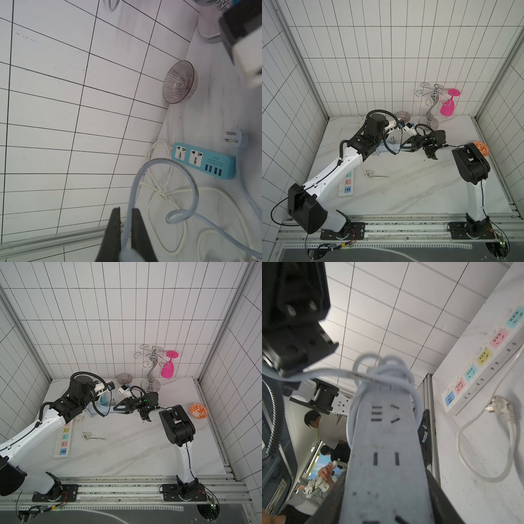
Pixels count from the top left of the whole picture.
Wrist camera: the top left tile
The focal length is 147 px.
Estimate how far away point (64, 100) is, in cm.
38.8
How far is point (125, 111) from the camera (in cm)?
47.1
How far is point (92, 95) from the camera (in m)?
0.41
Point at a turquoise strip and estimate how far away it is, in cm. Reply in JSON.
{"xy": [204, 163], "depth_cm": 33.7}
